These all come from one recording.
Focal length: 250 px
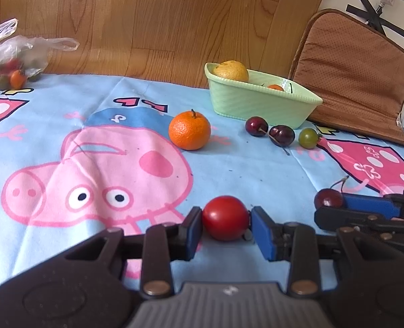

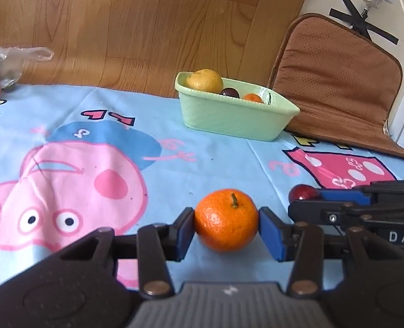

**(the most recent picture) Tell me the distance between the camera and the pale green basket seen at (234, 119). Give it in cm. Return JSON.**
{"answer_cm": 31.2}

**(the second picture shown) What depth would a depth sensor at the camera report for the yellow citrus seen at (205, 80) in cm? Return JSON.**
{"answer_cm": 37.6}

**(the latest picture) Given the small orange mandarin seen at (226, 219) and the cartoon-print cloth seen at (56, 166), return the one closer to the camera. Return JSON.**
{"answer": "small orange mandarin"}

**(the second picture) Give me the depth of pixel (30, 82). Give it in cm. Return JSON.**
{"answer_cm": 37.9}

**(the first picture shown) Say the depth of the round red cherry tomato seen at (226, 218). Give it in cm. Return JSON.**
{"answer_cm": 14.6}

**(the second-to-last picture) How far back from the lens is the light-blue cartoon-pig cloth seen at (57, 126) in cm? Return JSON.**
{"answer_cm": 24.1}

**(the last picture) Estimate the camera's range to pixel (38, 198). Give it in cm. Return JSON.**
{"answer_cm": 15.9}

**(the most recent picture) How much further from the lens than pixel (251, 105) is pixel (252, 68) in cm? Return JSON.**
{"answer_cm": 18.3}

